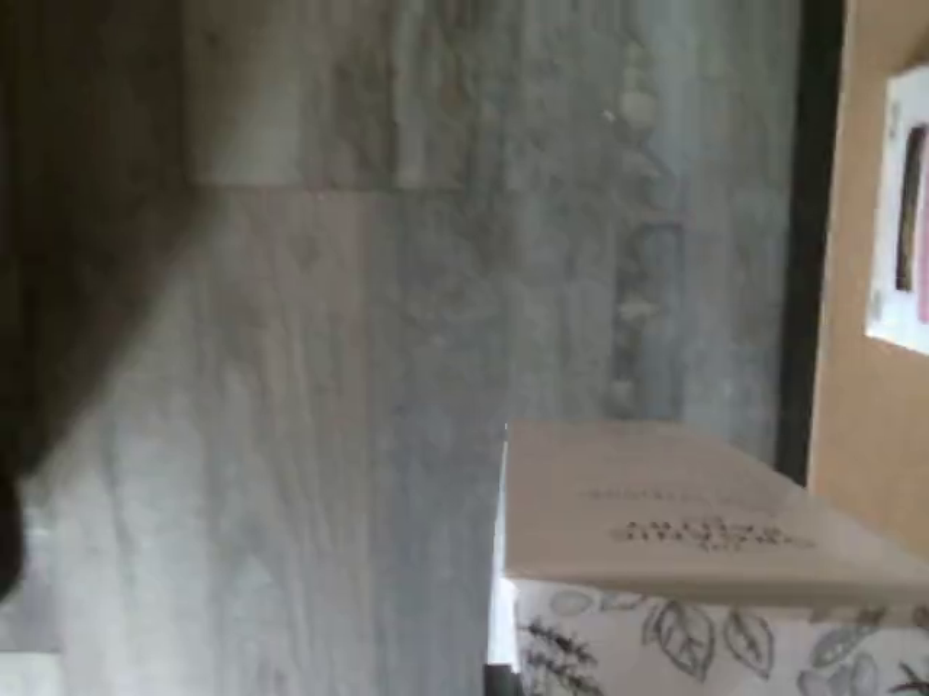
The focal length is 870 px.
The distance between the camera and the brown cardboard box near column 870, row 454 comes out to 44 centimetres.
